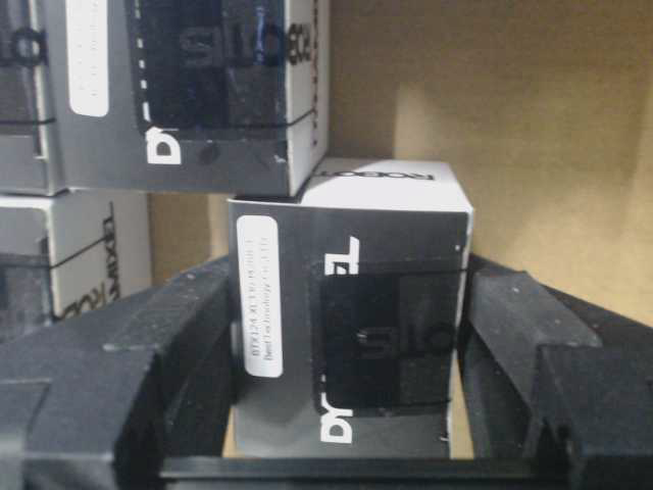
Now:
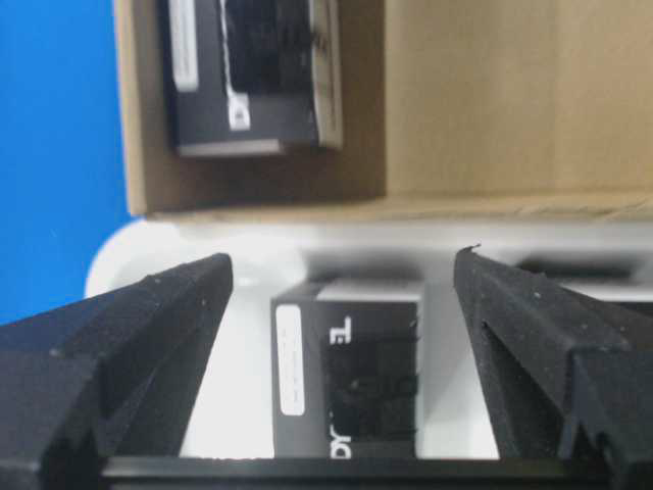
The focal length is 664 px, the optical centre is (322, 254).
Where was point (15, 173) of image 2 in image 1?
out of view
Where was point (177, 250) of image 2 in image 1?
out of view
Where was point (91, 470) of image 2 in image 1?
on the gripper
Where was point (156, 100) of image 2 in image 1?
out of view
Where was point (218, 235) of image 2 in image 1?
out of view
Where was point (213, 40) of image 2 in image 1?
out of view
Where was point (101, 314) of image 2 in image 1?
on the gripper
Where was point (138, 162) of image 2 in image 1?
out of view
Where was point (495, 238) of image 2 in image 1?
out of view
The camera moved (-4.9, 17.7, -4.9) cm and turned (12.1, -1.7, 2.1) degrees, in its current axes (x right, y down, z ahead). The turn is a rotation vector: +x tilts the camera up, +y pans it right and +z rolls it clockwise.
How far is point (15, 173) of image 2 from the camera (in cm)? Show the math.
Same point in image 1: out of view, so can't triangulate
Estimated depth ≈ 28.5 cm
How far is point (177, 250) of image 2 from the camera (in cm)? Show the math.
Same point in image 1: out of view, so can't triangulate
Estimated depth ≈ 24.0 cm
